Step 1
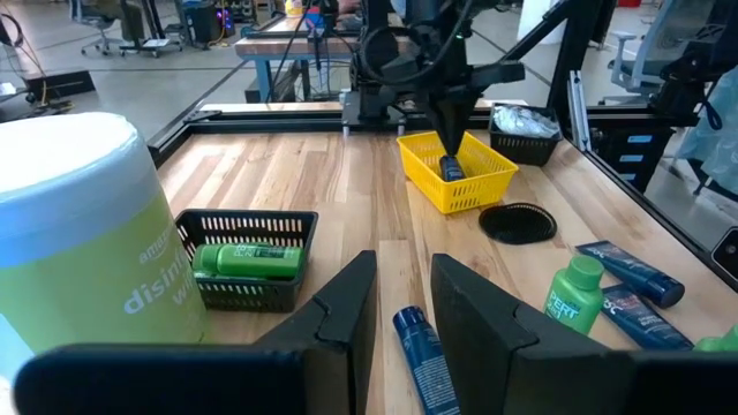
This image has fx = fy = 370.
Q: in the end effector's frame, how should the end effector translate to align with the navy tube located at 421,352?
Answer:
The horizontal and vertical correction to target the navy tube located at 421,352 is 30 mm to the right and 156 mm down.
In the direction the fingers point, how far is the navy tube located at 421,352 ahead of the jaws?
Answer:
Looking down the gripper's axis, the fingertips are behind the navy tube located at 421,352 by 147 mm.
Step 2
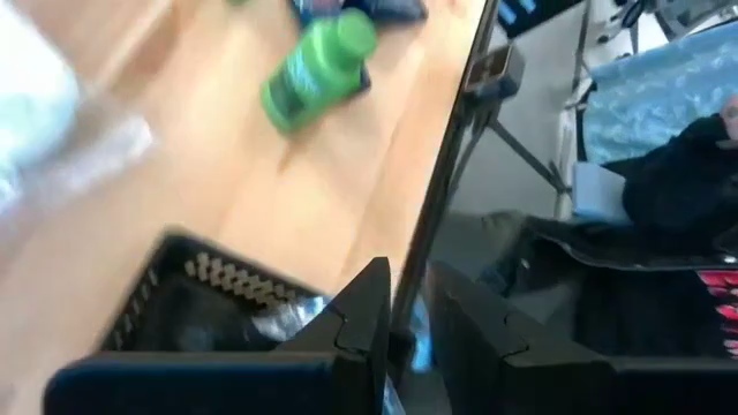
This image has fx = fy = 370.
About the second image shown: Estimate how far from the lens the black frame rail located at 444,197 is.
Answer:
The black frame rail located at 444,197 lies at roughly 342 mm from the camera.
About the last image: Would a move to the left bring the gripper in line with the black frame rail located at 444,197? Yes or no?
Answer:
No.
